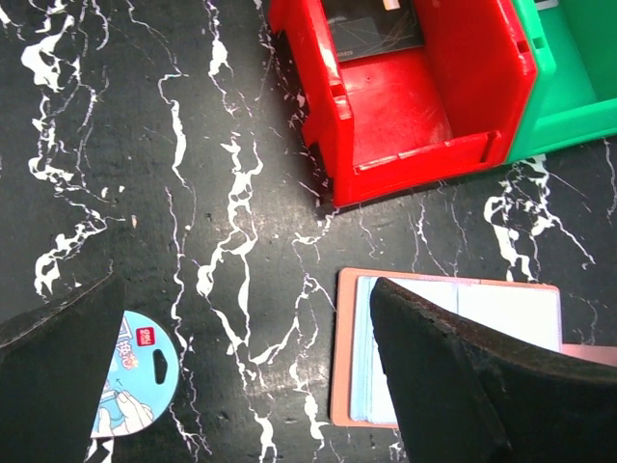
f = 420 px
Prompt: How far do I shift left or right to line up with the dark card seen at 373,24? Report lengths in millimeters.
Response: About 93 mm right, I think.

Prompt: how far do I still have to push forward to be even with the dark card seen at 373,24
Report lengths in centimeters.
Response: 23.3 cm from the fingertips.

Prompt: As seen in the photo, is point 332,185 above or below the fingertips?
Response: In the photo, point 332,185 is above the fingertips.

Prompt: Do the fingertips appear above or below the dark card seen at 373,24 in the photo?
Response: In the photo, the fingertips are below the dark card seen at 373,24.

